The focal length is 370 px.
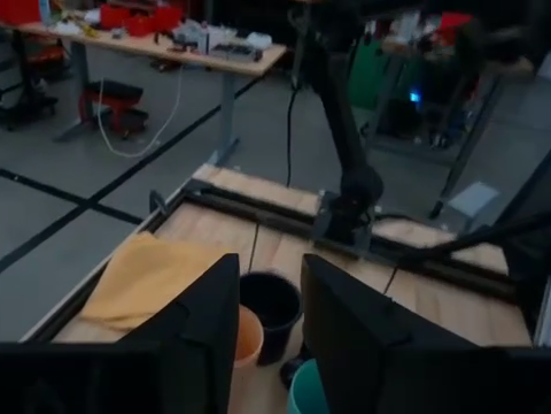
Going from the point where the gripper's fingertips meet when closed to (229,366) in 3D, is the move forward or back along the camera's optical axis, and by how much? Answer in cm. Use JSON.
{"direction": "back", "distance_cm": 2.7}

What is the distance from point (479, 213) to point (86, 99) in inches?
109.60

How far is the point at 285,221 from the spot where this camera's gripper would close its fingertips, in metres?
0.73

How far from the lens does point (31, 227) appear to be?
1.91m

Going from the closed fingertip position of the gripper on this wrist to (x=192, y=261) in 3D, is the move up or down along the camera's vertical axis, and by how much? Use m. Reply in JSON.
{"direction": "down", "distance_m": 0.076}

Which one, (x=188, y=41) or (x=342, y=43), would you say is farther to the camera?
(x=188, y=41)

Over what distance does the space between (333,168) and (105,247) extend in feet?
5.97

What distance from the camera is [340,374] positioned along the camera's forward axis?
78 mm

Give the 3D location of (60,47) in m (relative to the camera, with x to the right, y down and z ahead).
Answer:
(-2.139, -1.583, 3.504)

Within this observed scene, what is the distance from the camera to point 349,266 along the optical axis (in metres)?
0.77

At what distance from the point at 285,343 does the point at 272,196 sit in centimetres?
48.0

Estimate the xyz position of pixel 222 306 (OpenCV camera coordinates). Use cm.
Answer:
(-1.0, 1.9, 7.1)

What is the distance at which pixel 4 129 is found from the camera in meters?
2.70

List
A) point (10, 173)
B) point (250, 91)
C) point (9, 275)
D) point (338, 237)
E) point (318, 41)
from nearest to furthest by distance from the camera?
1. point (318, 41)
2. point (338, 237)
3. point (9, 275)
4. point (10, 173)
5. point (250, 91)

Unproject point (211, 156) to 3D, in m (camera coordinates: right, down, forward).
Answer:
(-0.486, -0.377, 2.785)

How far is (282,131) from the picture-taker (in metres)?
3.38

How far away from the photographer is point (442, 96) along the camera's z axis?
3136mm

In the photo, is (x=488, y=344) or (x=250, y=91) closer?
(x=488, y=344)

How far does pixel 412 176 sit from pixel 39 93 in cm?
309.4

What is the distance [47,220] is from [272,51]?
1761mm

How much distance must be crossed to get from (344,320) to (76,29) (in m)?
2.85

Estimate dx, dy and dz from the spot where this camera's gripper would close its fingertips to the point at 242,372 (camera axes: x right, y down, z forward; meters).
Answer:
(-0.034, 0.146, 0.261)

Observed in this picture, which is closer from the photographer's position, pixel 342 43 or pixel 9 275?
pixel 342 43

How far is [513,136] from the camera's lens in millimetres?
3939

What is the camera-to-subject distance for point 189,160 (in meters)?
2.76

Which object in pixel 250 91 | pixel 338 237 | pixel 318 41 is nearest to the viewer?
pixel 318 41

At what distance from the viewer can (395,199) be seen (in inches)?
107.12
